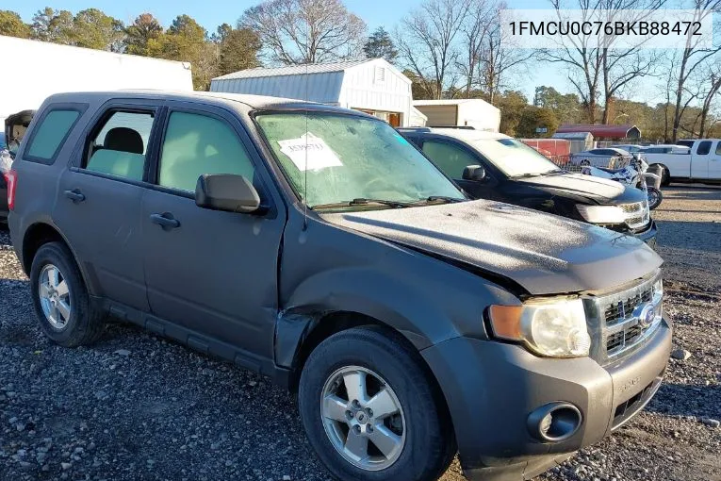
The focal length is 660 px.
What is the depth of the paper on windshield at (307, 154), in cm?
366.8
